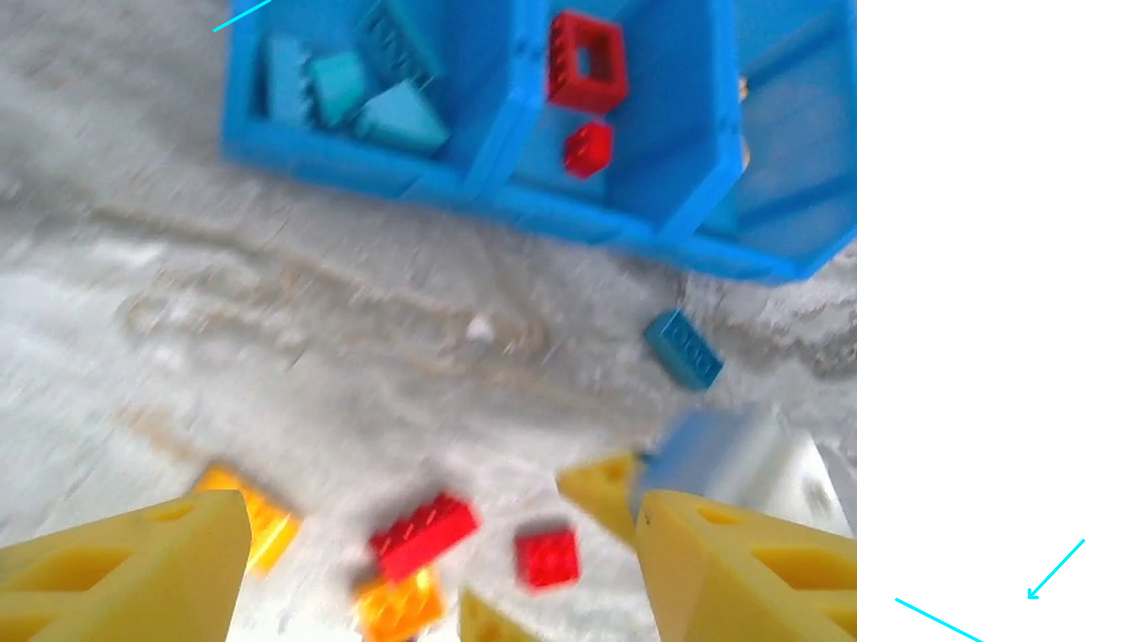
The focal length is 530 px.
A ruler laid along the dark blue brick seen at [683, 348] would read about 7.1 cm.
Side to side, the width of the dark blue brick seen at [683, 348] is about 3.9 cm.
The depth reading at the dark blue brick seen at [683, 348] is 41.7 cm.
